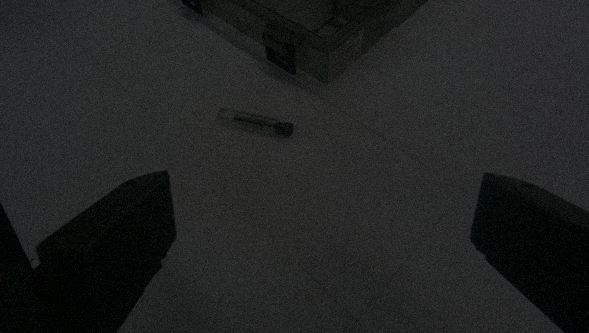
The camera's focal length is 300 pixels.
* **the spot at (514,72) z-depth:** 20.5 cm.
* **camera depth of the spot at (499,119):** 18.9 cm.
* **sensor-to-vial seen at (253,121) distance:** 20.0 cm.
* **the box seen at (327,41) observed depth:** 17.9 cm.
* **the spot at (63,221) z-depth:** 18.8 cm.
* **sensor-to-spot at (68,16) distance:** 29.5 cm.
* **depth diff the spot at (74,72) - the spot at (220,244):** 8.3 cm.
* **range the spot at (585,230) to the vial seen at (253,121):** 16.9 cm.
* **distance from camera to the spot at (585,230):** 6.1 cm.
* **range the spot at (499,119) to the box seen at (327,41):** 11.9 cm.
